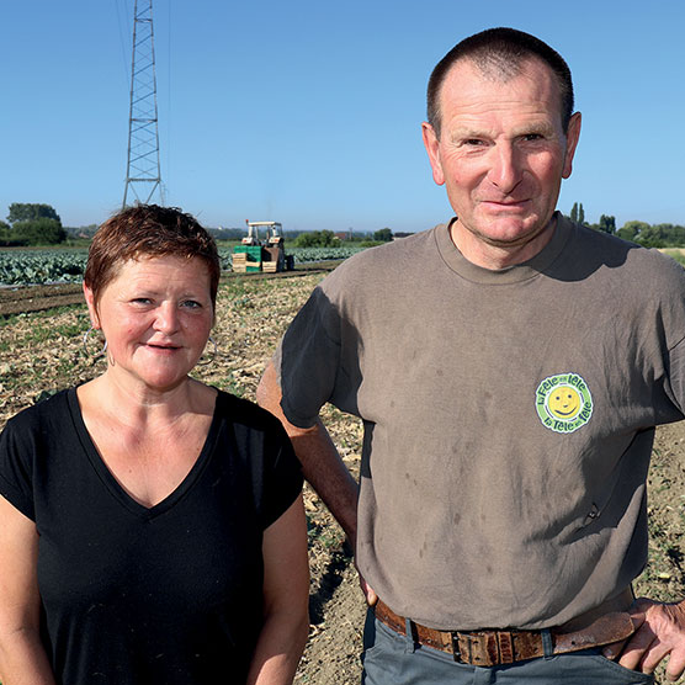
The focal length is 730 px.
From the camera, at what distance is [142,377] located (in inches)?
81.0

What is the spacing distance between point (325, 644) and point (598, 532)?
2.73m

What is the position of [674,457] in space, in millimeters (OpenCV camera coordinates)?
(3553, 1232, 7785)

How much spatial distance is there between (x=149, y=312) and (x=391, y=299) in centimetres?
76

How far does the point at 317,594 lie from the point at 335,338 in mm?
3123

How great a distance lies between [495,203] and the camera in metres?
2.17

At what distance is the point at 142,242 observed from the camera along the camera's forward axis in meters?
2.03

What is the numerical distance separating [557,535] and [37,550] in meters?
1.49

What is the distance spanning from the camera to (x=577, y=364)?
7.15 ft

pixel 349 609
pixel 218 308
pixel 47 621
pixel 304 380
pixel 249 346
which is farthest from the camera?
pixel 218 308

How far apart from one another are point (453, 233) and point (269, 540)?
1.13m

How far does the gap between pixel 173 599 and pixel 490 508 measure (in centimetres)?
94

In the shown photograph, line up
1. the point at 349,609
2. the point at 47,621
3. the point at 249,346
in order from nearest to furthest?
the point at 47,621 < the point at 349,609 < the point at 249,346

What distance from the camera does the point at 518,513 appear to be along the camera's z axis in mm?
2153

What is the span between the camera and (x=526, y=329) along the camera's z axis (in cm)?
220

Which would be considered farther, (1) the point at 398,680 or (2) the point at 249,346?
(2) the point at 249,346

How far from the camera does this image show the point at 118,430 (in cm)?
211

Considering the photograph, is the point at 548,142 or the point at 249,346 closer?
the point at 548,142

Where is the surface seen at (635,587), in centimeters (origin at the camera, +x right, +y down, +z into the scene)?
(201, 168, 500)

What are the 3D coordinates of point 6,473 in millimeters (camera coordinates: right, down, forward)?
(-897, 351, 1963)

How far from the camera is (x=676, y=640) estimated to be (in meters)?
2.31

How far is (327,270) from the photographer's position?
4282cm
